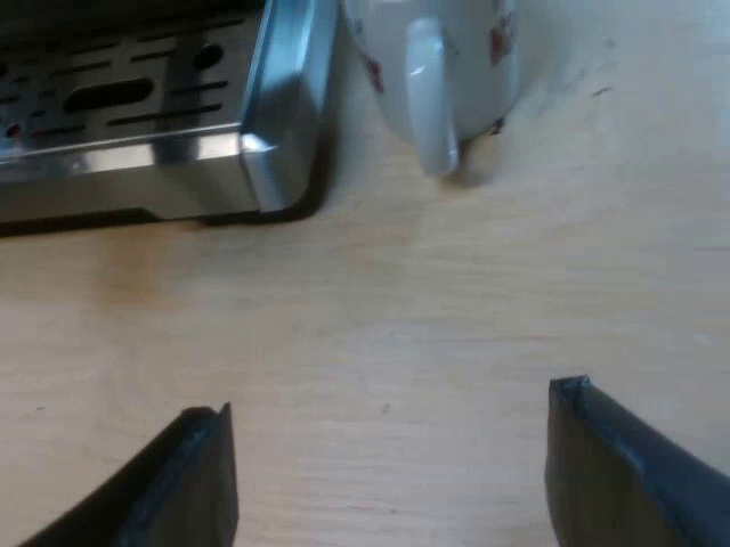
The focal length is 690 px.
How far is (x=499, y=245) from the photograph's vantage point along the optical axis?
339mm

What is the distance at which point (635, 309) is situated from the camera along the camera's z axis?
30.5 cm

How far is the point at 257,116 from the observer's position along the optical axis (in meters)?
0.346

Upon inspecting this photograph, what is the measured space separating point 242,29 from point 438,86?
13.8cm

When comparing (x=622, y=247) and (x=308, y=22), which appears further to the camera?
(x=308, y=22)

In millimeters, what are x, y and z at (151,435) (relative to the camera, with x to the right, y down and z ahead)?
(-107, 72, 335)

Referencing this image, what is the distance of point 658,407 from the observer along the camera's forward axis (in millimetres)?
282

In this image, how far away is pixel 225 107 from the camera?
0.352 metres

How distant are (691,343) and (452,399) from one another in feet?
0.334

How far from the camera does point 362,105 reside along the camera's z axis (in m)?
0.411

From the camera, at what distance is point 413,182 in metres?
0.372

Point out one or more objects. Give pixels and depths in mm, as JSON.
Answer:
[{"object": "white mug", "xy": [439, 68], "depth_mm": 300}]

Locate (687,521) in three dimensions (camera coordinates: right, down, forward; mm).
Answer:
(33, 25, 73)

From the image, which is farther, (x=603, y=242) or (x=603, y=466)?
(x=603, y=242)

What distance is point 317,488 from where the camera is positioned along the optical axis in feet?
0.987

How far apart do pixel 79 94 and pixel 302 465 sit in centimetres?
24.5

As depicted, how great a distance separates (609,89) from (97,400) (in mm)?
309

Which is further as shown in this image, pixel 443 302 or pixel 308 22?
pixel 308 22
